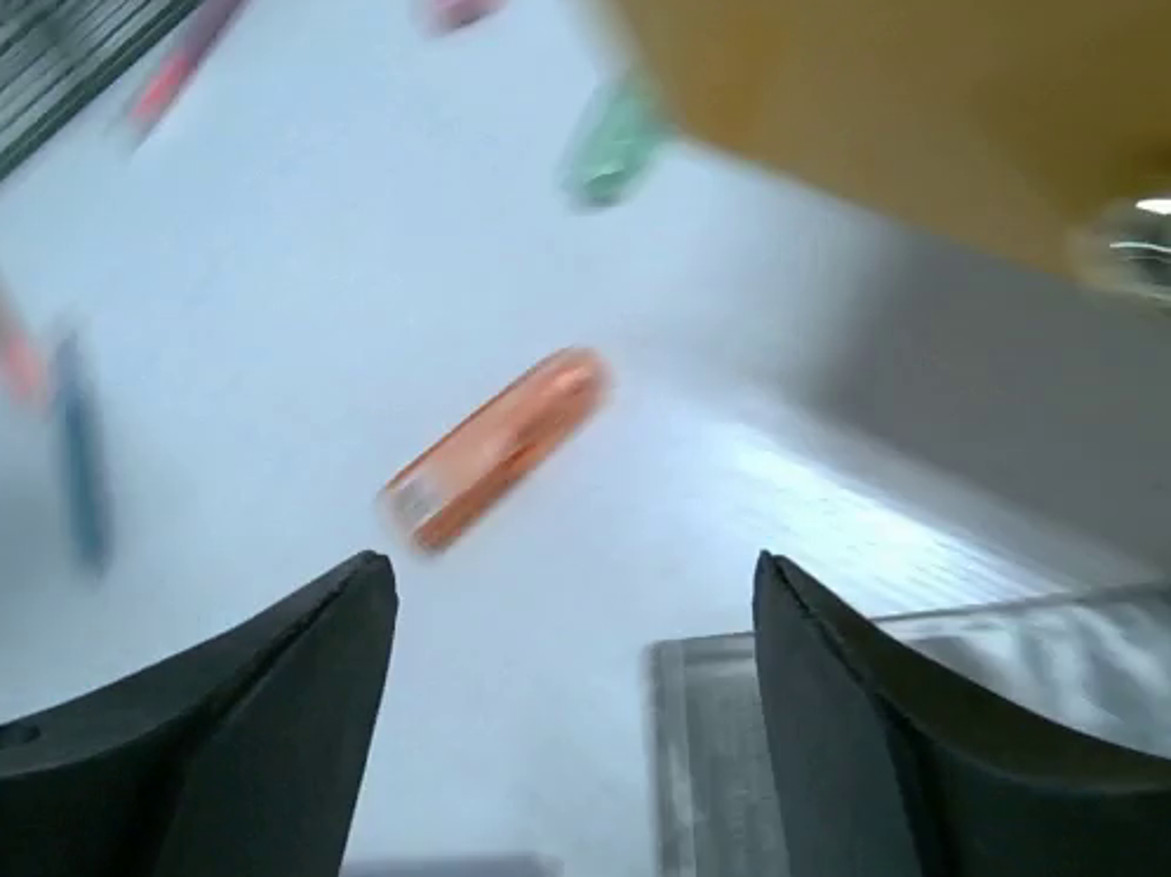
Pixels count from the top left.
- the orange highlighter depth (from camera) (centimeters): 30.0
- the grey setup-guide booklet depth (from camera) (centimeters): 24.7
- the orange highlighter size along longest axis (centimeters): 8.6
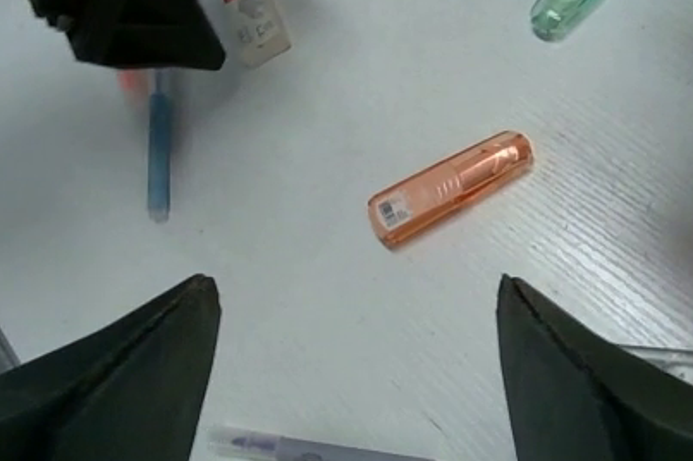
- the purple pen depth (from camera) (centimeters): 31.2
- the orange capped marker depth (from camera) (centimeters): 32.4
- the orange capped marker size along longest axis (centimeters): 8.6
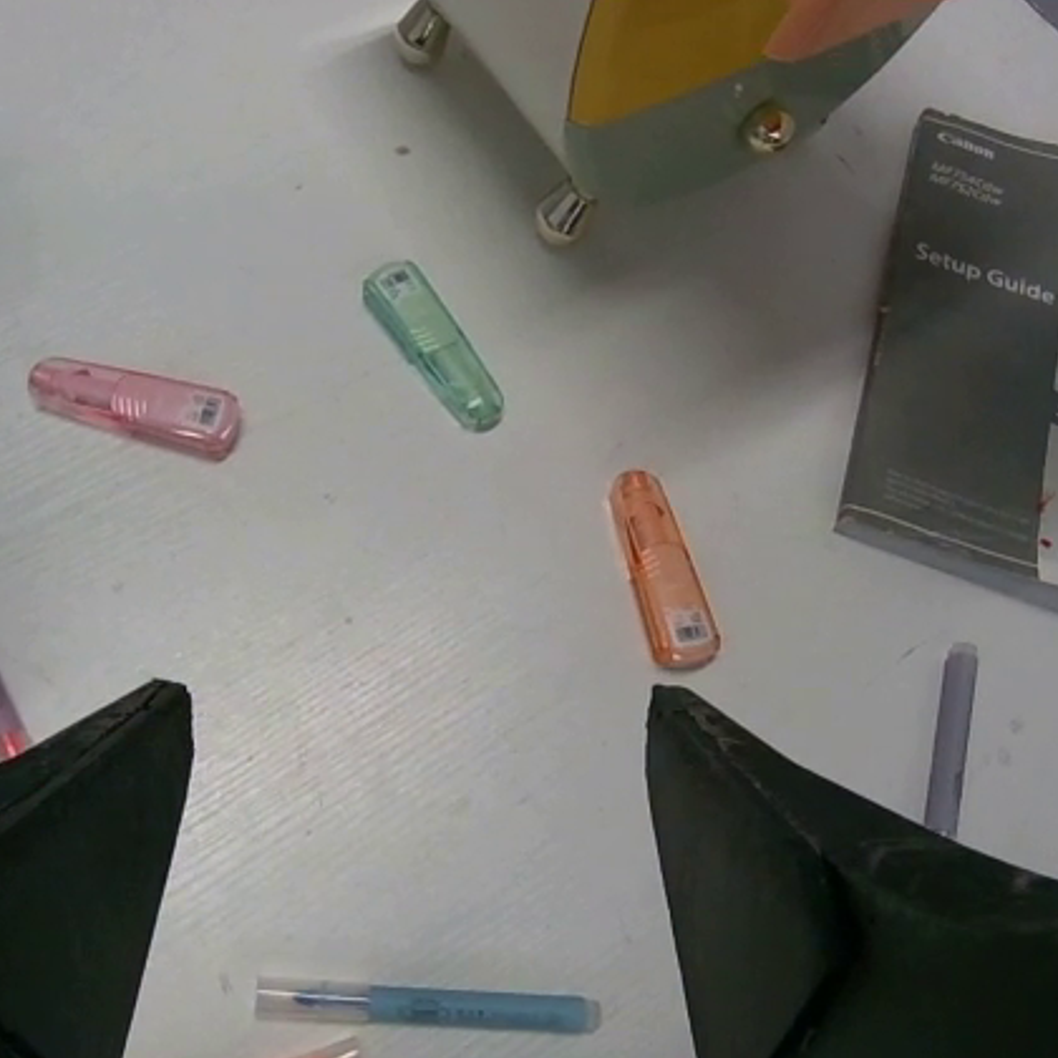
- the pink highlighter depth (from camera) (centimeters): 39.6
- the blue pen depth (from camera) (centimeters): 33.7
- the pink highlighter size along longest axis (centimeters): 8.8
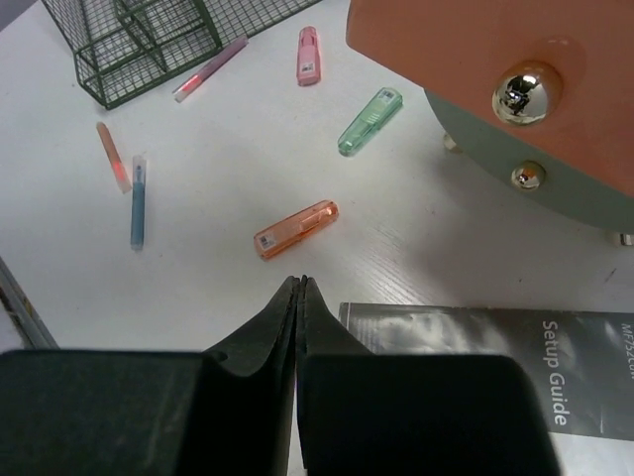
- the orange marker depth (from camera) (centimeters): 36.3
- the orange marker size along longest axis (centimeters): 8.6
